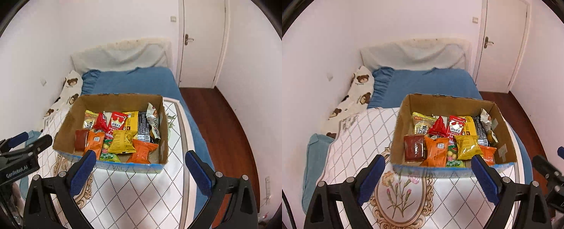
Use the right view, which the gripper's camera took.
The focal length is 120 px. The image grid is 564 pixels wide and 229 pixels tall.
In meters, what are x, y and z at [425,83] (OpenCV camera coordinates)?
(0.026, -0.356, 1.291)

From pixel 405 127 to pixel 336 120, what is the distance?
87.8cm

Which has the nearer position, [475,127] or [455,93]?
[475,127]

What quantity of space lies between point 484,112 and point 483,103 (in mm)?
33

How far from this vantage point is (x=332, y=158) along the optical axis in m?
0.362

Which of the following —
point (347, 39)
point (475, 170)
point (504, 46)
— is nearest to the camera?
point (475, 170)

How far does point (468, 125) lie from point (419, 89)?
91.2 cm

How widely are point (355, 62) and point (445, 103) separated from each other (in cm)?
148.2

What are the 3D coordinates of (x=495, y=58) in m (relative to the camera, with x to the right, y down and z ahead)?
(1.137, -0.925, 1.427)

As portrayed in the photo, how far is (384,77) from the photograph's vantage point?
1.413m

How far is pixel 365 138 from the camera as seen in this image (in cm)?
41.2

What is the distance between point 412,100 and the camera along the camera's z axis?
16.28 inches

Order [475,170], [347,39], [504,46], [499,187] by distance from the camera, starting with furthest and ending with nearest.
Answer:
[504,46], [347,39], [475,170], [499,187]

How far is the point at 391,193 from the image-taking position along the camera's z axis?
0.286 metres

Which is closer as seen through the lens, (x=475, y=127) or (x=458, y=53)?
(x=475, y=127)

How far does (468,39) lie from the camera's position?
127.9cm

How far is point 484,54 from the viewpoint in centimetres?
142.2

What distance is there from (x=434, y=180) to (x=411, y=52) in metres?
1.507

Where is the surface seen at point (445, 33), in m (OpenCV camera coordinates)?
(0.288, -1.079, 1.244)

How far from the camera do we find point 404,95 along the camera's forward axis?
1178 mm

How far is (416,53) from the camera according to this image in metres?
1.407

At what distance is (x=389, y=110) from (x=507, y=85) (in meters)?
2.264

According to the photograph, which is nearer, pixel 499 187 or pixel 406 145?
pixel 499 187
